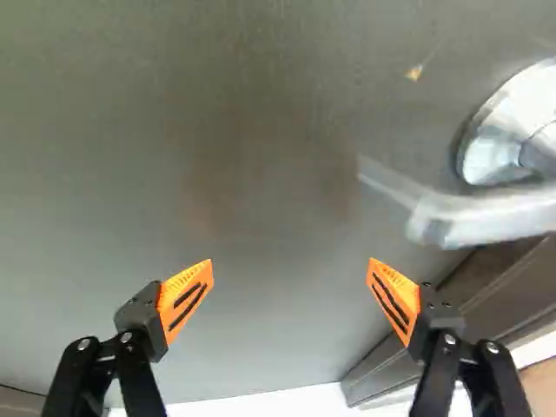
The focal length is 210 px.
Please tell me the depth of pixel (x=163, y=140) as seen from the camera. Approximately 12.4 centimetres
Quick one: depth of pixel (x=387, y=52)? Approximately 10.4 centimetres
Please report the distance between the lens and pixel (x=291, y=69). Approximately 10.6 centimetres
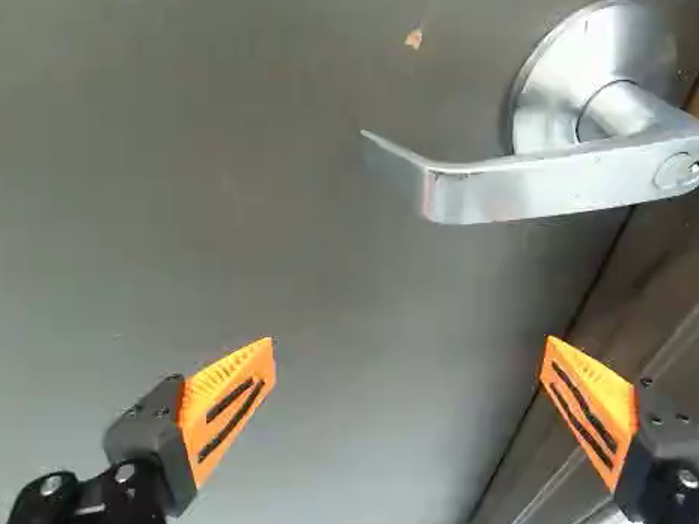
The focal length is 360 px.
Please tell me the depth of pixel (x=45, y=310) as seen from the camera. Approximately 26.2 centimetres
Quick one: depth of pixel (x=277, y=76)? Approximately 18.9 centimetres
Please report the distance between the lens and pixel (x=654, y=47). Approximately 18.4 centimetres
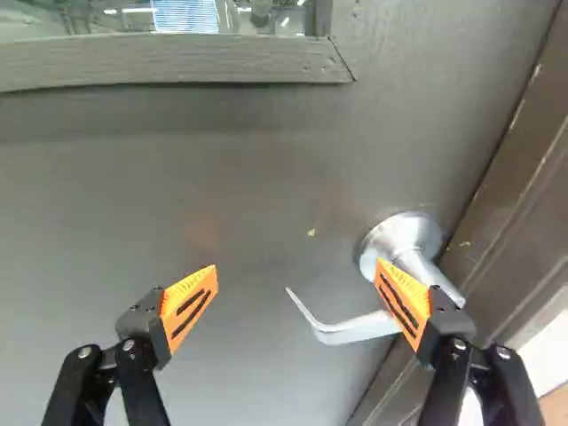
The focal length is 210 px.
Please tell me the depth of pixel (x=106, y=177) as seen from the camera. Approximately 13.8 centimetres
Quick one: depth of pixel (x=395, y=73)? Approximately 13.1 centimetres
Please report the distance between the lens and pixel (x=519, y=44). Approximately 13.1 centimetres
